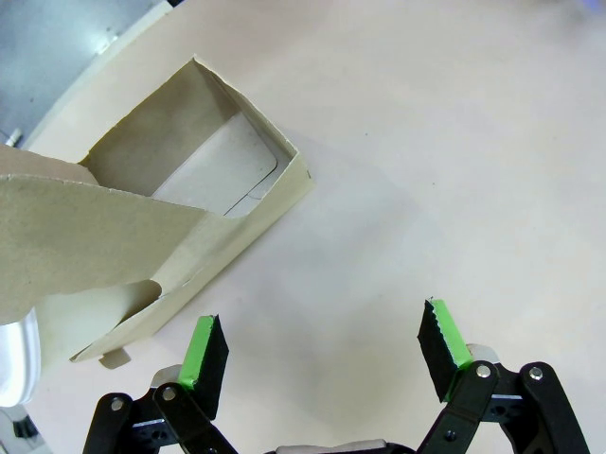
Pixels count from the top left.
Along the camera's viewing axis, the spot at pixel (72, 47) is 139.6cm out.
The distance from the camera to the counter at (454, 142) is 22.7cm.
In camera coordinates, the spot at pixel (507, 341) has a depth of 21.3cm.
The spot at pixel (222, 147) sits 25.1cm from the camera.
Of the spot at pixel (15, 119) and the spot at pixel (571, 82), the one farther from the camera is the spot at pixel (15, 119).
